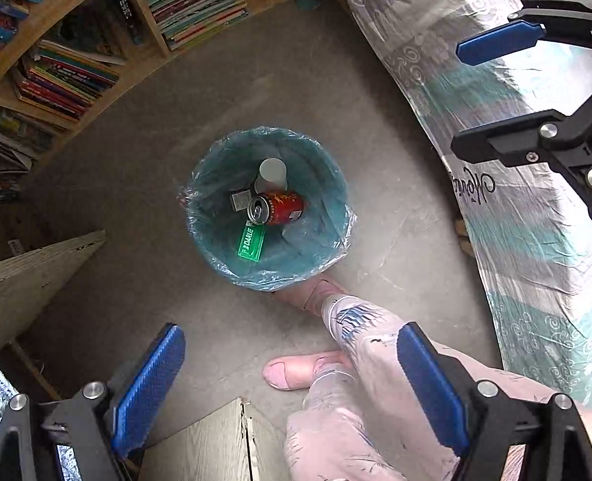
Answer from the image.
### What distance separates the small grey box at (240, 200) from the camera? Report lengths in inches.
About 23.0 in.

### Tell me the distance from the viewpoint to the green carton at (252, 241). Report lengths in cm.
About 57.0 cm.

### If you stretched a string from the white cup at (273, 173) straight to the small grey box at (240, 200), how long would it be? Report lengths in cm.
About 8.4 cm.

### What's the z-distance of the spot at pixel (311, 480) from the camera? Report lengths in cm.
About 25.6 cm.

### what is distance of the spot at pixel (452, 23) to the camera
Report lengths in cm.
About 35.0 cm.

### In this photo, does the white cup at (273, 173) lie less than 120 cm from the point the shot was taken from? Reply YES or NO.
YES.

